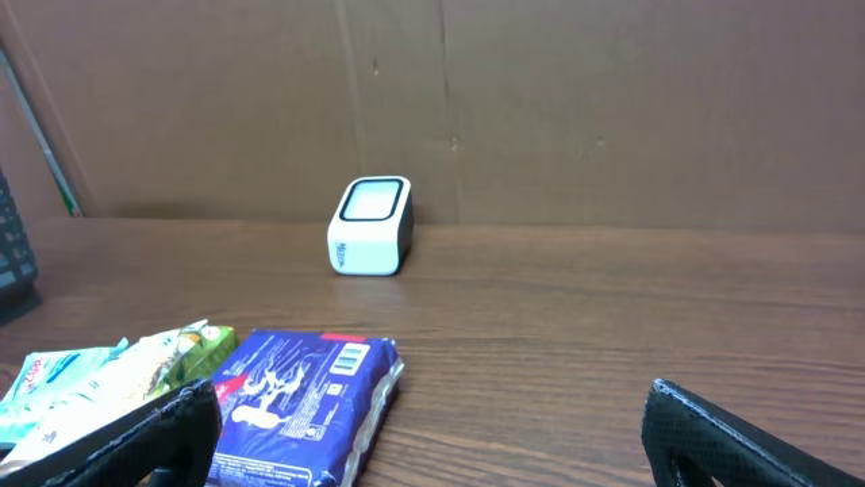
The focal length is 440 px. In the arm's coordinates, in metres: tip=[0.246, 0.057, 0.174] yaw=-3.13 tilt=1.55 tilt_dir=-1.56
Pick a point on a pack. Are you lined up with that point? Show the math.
Pack: at (304, 398)
Spot straight below the gripper: below the image
Gap right in the image ≈ -0.094 m
Gap up in the image ≈ 0.141 m
Image right, in the arm's axes = (cos(yaw), sin(yaw)) = (cos(-3.13), sin(-3.13)) = (-1.000, -0.012)
Image up, in the arm's axes = (-sin(yaw), cos(yaw)) = (0.012, -1.000)
Move = gap right × image right + gap up × image up = -0.094 × (-1.000, -0.012) + 0.141 × (0.012, -1.000) = (0.096, -0.140) m
Target = tip + move = (0.246, 0.057) + (0.096, -0.140) = (0.342, -0.083) m
Length of the move = √(0.096² + (-0.140)²) = 0.170 m
Lined up (within 0.02 m)? 0.170 ≥ 0.02, so no
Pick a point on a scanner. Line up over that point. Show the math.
Scanner: at (368, 225)
Spot straight below the gripper: below the image
Gap right in the image ≈ -0.087 m
Gap up in the image ≈ 0.412 m
Image right, in the arm's axes = (cos(yaw), sin(yaw)) = (cos(-3.13), sin(-3.13)) = (-1.000, -0.012)
Image up, in the arm's axes = (-sin(yaw), cos(yaw)) = (0.012, -1.000)
Move = gap right × image right + gap up × image up = -0.087 × (-1.000, -0.012) + 0.412 × (0.012, -1.000) = (0.092, -0.411) m
Target = tip + move = (0.246, 0.057) + (0.092, -0.411) = (0.338, -0.354) m
Length of the move = √(0.092² + (-0.411)²) = 0.421 m
Already lined up (within 0.02 m)? 0.421 ≥ 0.02, so no
